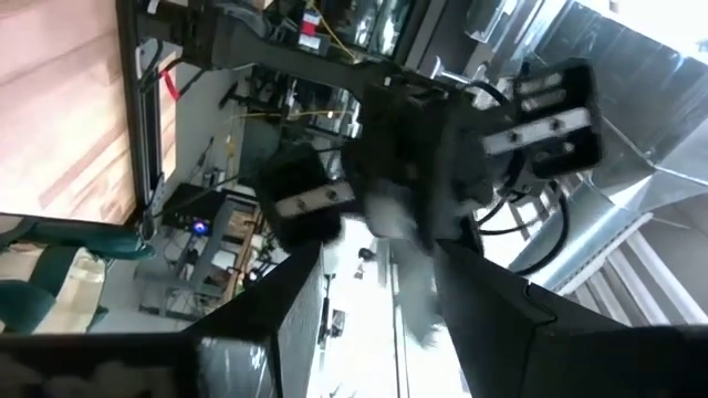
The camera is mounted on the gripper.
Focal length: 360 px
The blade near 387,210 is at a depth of 20 centimeters.
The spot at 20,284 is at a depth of 23 centimeters.
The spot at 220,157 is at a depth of 488 centimeters.
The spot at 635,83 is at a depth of 211 centimeters.
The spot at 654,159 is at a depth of 178 centimeters.
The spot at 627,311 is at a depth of 216 centimeters.
